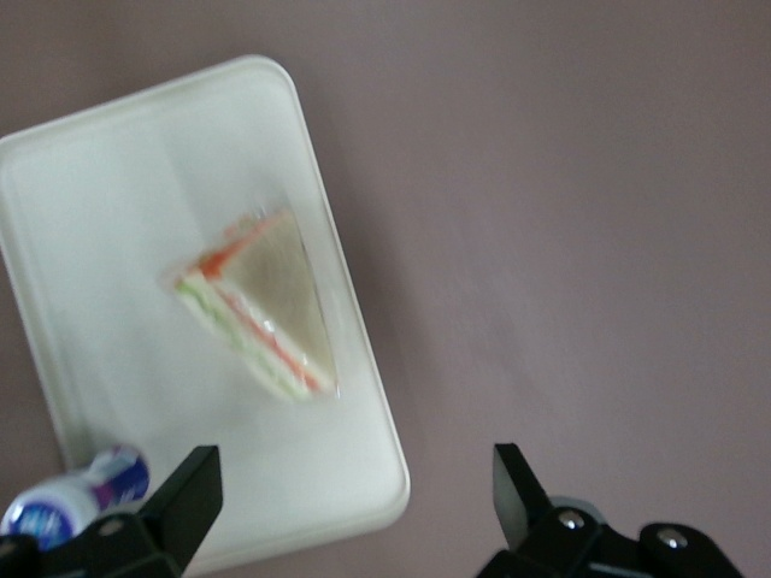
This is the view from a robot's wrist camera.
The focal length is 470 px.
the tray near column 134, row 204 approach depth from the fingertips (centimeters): 23
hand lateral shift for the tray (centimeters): left: 20
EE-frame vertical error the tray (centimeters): up: 9
